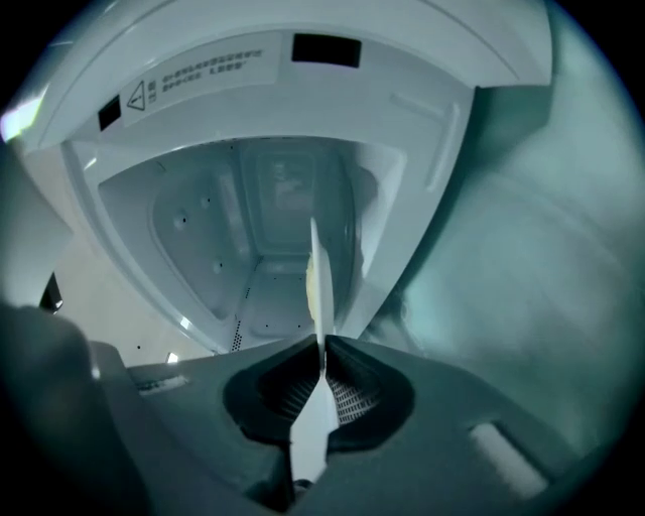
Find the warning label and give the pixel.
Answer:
[207, 70]

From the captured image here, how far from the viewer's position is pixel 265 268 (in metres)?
0.37

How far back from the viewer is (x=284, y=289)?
1.098ft

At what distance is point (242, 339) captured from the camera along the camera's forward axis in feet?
0.76

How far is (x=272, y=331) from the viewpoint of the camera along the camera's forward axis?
256mm

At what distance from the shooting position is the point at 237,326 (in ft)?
0.82

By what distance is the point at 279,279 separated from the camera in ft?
1.16

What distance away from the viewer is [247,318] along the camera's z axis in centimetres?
26.6

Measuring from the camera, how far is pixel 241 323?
0.26 m
